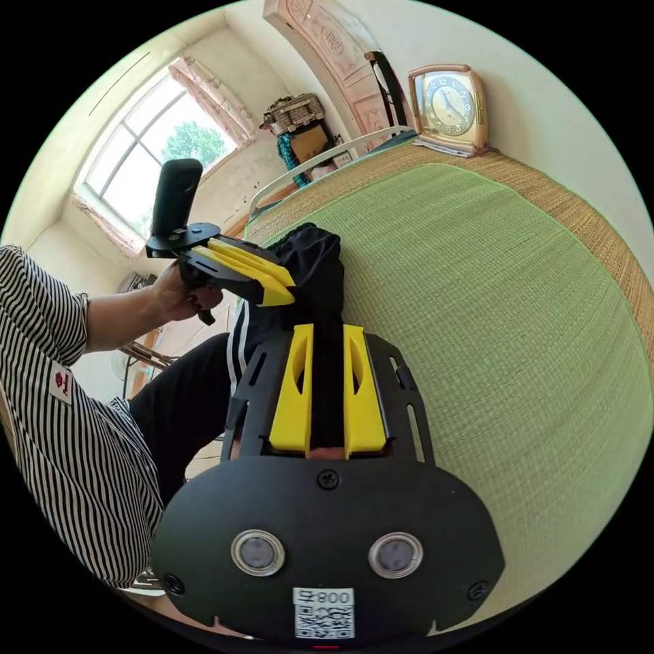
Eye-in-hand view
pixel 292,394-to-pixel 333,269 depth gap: 22 centimeters.
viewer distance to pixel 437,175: 35 centimeters.
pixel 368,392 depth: 8 centimeters.
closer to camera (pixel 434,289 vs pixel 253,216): Pixel 434,289.
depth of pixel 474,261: 22 centimeters.
